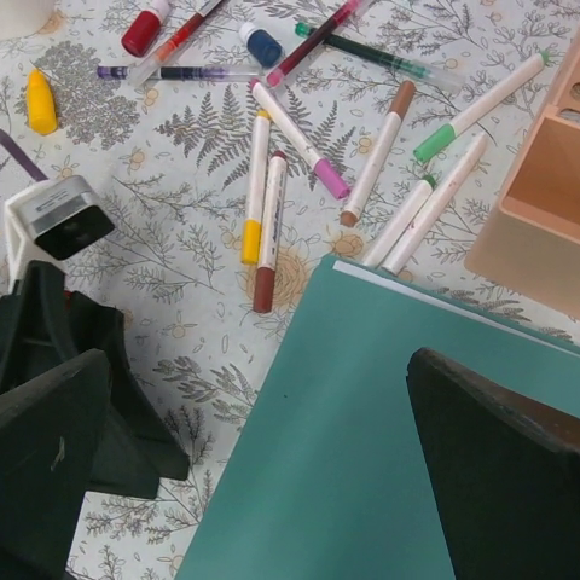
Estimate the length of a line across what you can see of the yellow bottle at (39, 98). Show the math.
Real size ≈ 5.8 cm
Opposite edges: (36, 69), (44, 135)
Size in the image = sqrt((44 - 36)^2 + (135 - 69)^2) = 66 px
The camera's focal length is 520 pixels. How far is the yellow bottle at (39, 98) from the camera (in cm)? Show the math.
Distance from the camera = focal length * real size / size in the image = 520 * 5.8 / 66 = 45.7 cm
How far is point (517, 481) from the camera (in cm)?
8.6
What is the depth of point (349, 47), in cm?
40.8
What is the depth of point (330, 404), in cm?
31.0
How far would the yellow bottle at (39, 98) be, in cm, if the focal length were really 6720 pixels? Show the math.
Distance from the camera = focal length * real size / size in the image = 6720 * 5.8 / 66 = 590.5 cm
